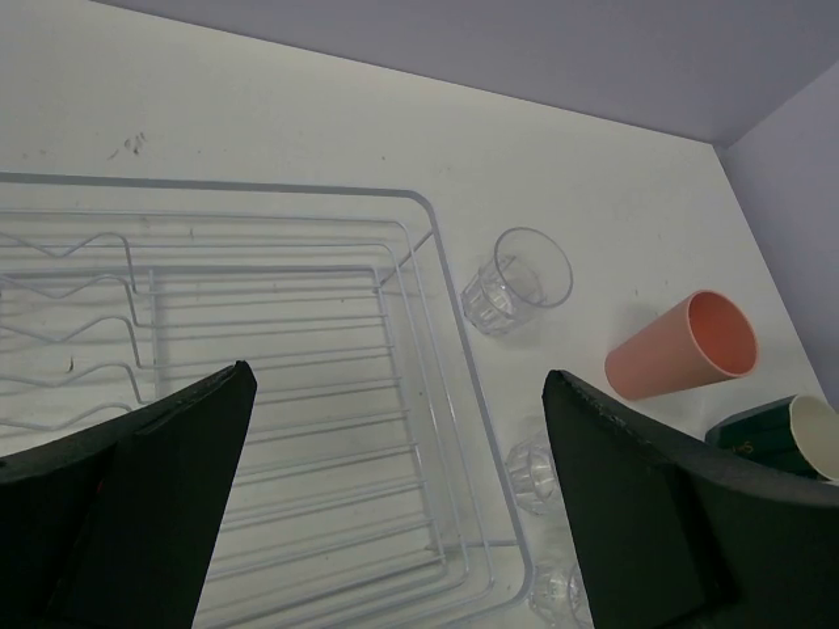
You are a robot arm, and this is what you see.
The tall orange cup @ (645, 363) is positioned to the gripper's right.
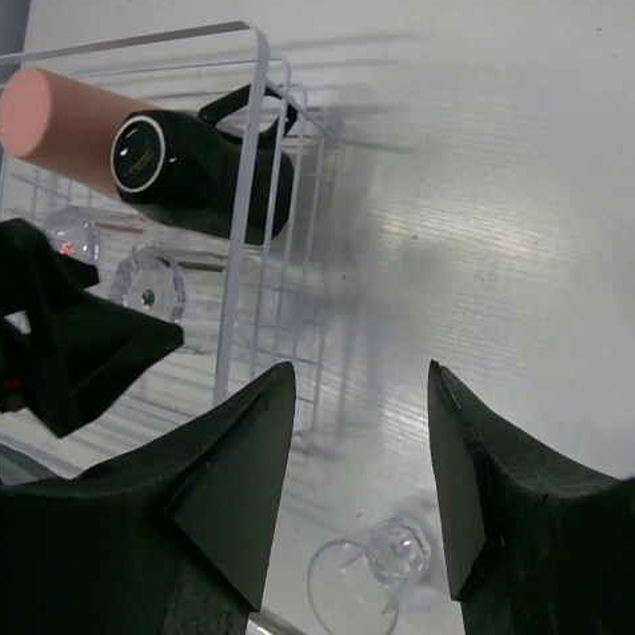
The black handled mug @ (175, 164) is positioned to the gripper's left.
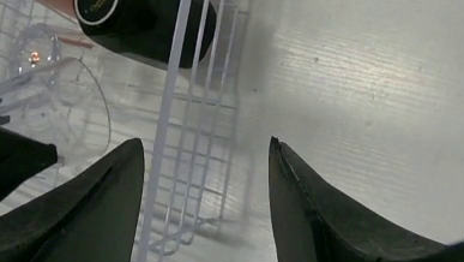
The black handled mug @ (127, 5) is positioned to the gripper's left.
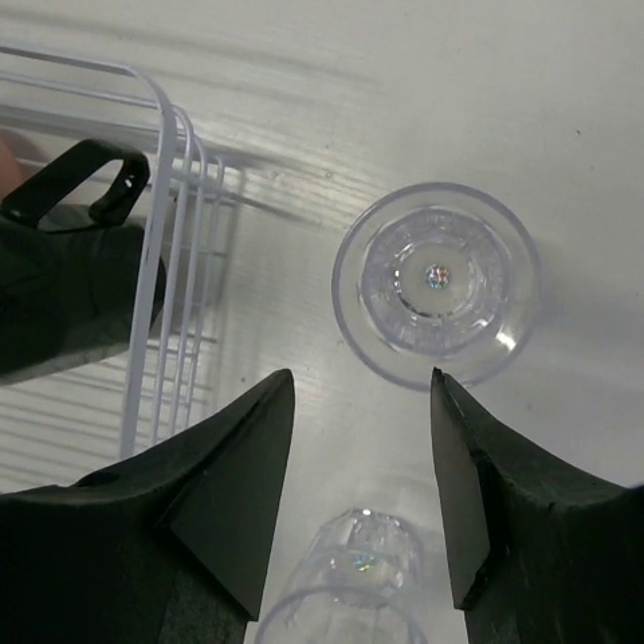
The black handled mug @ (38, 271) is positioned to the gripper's left.
